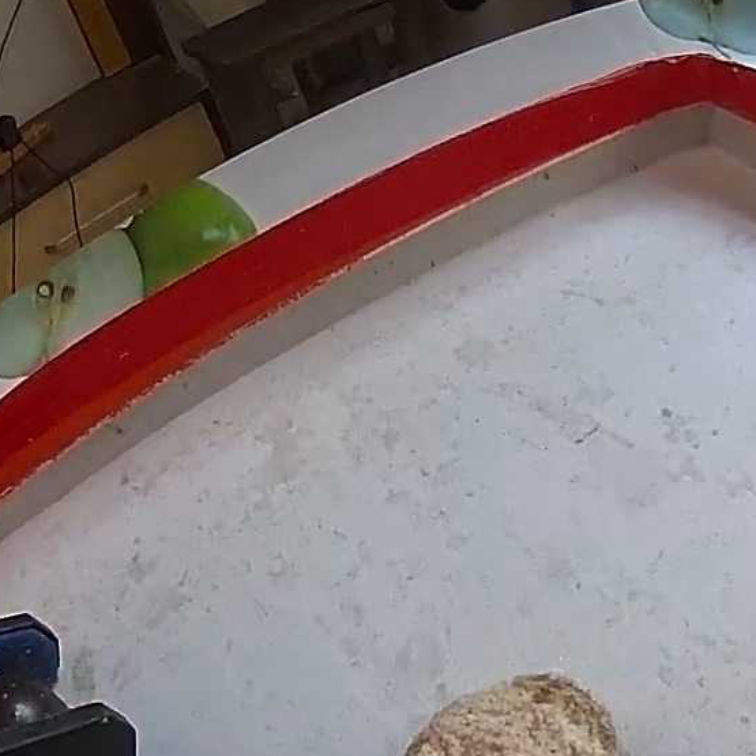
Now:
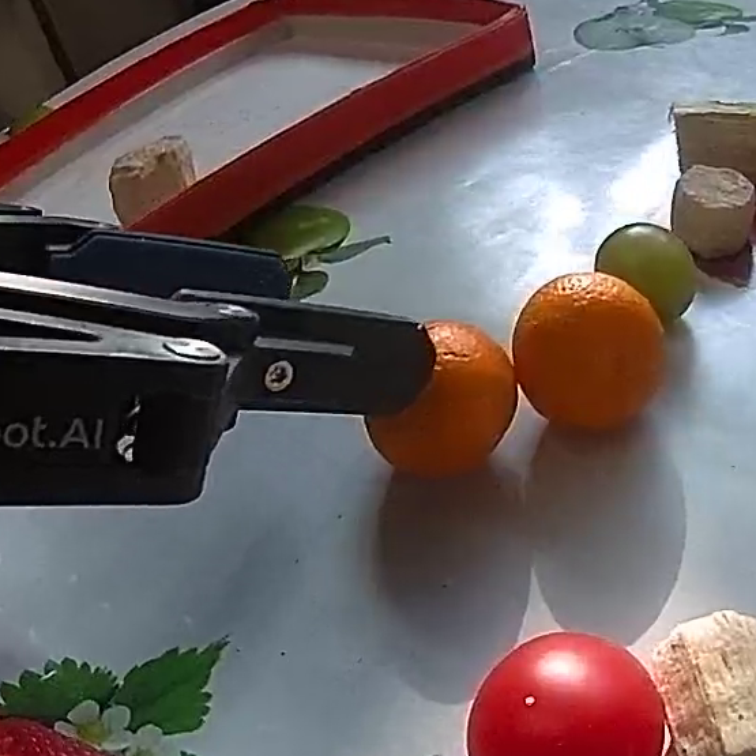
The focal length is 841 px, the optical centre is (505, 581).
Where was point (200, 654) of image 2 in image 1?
out of view
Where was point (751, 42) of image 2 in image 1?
out of view
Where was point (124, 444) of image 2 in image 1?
moved
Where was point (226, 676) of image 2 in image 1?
out of view
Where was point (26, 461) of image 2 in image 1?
moved
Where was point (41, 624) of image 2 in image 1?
out of view
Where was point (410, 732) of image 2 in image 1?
out of view
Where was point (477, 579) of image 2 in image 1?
out of view
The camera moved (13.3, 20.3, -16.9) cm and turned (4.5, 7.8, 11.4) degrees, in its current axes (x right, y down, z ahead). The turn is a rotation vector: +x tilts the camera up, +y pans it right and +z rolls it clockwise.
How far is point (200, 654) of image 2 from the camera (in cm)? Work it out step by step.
In image 1: out of view, so can't triangulate
Depth by eye ~ 17.6 cm
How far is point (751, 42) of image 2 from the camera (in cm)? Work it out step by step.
In image 1: out of view, so can't triangulate
Depth by eye ~ 31.7 cm
